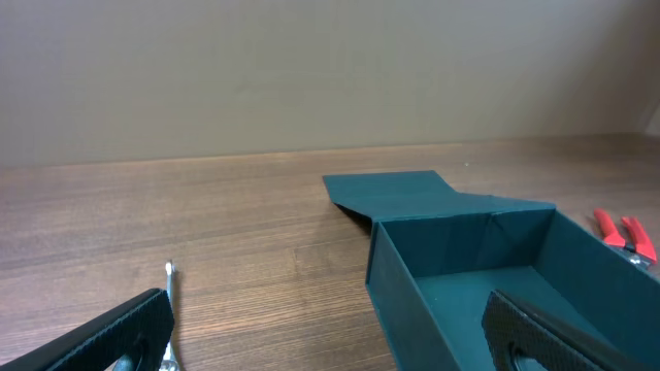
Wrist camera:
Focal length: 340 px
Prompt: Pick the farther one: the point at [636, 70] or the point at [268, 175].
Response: Probably the point at [636, 70].

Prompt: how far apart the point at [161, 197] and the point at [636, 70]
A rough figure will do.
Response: Approximately 101cm.

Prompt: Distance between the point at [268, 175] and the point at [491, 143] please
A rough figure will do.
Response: About 49cm, straight-line.

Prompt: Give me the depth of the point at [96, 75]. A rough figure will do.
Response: I'd estimate 49cm.

